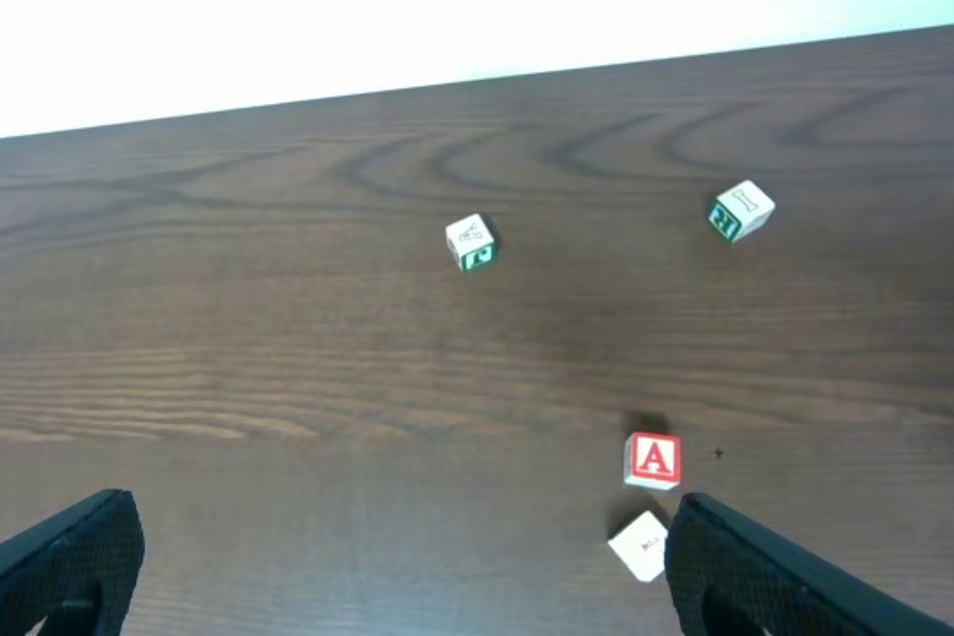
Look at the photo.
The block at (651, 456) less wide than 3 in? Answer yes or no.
Yes.
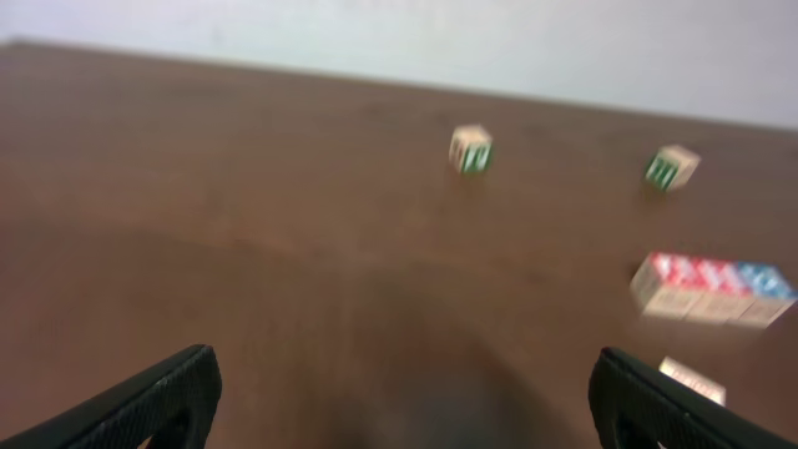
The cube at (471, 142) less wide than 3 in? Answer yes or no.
Yes.
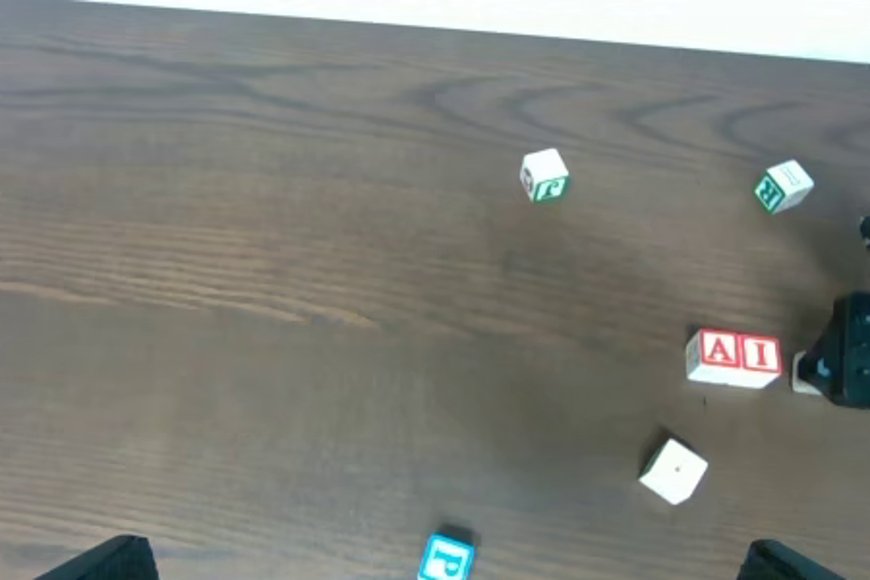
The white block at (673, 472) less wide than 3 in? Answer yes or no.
Yes.
